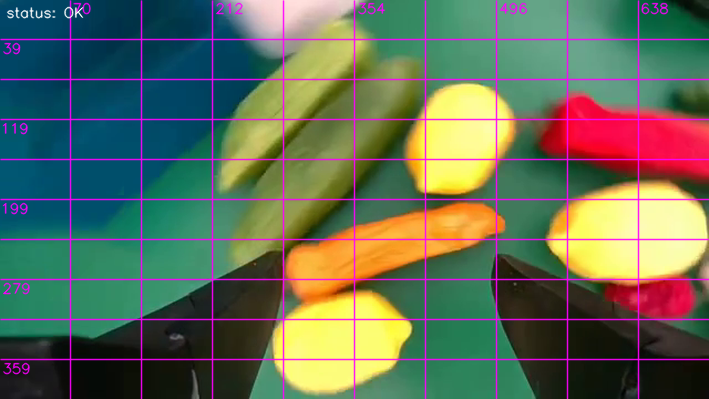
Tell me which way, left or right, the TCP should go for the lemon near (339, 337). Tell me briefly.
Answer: Measured against the claw, the lemon near (339, 337) lies left.
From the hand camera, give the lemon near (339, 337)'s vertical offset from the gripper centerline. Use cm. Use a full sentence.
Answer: In the gripper's frame, the lemon near (339, 337) sits relative to its pointing line, up or down, at 5.8 cm down.
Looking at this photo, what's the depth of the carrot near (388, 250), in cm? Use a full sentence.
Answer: From where the picture was taken, the carrot near (388, 250) is about 17.9 cm away.
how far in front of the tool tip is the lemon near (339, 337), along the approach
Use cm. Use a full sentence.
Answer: Depth-wise, along the approach, the lemon near (339, 337) lies in front of the fingers by 3.6 cm.
